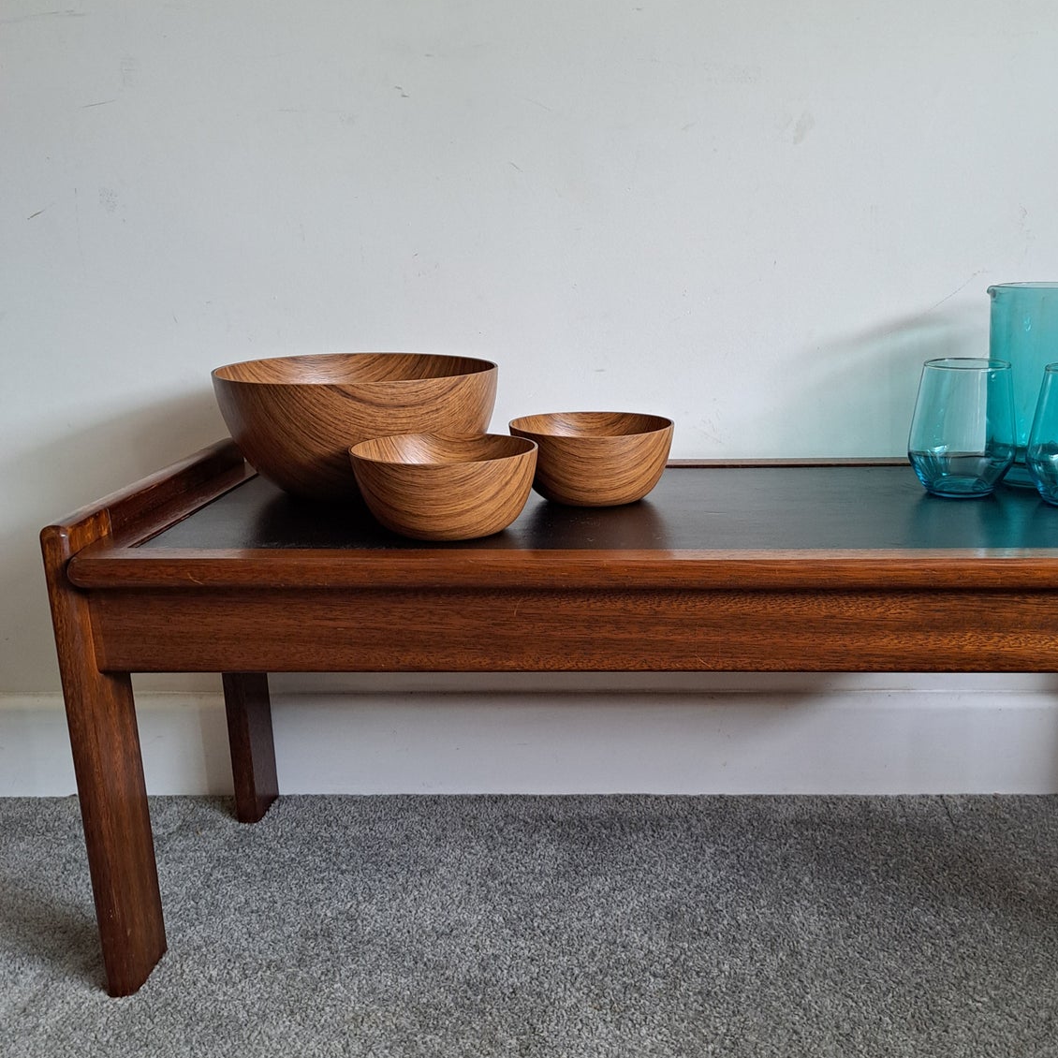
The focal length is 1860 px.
Q: Which one is farther, camera-wise: the table apron or the turquoise glass pitcher?
A: The turquoise glass pitcher
